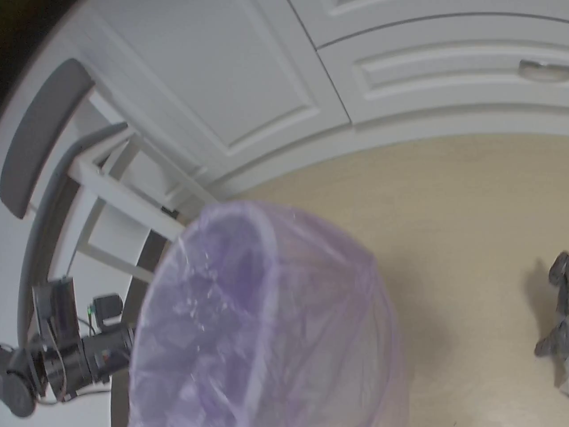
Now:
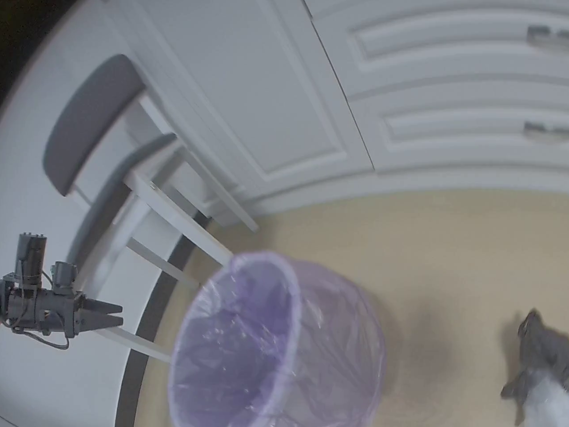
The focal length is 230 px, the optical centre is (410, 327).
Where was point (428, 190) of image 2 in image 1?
[415, 140]
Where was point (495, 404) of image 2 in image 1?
[530, 366]
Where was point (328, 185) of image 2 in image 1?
[301, 150]
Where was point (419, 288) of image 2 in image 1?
[422, 244]
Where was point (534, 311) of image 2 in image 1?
[565, 254]
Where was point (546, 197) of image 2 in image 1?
[545, 139]
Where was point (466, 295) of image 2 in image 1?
[478, 245]
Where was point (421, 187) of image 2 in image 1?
[406, 139]
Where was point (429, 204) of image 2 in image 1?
[418, 154]
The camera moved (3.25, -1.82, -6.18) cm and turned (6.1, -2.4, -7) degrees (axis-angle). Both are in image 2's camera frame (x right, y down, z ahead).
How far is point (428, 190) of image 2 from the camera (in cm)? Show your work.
Same point in image 1: (415, 140)
Lens distortion: too large to triangulate
Depth ≈ 54.9 cm
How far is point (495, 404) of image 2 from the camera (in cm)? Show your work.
Same point in image 1: (530, 366)
Lens distortion: too large to triangulate
Depth ≈ 33.9 cm
